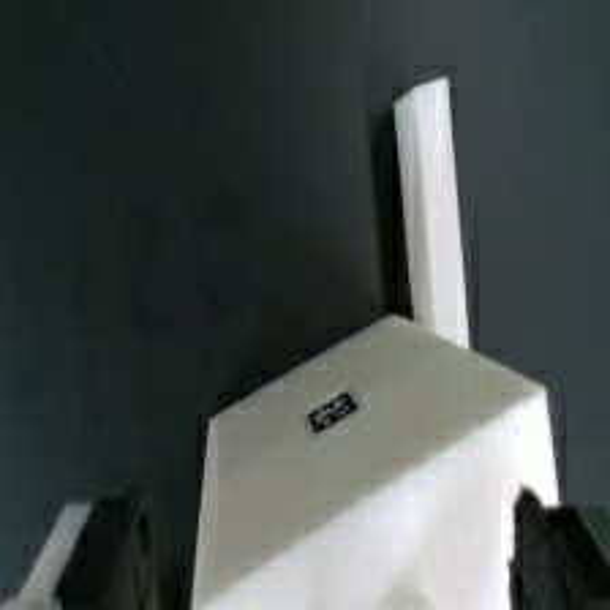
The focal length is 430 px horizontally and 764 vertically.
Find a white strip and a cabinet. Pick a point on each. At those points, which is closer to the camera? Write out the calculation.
White strip: pixel (426, 205), depth ≈ 24.4 cm
Cabinet: pixel (382, 450), depth ≈ 15.0 cm
Compare the depths: 15.0 < 24.4
Answer: cabinet
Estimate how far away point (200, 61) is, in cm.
24.7
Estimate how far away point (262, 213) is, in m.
0.257
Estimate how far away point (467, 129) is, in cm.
27.8
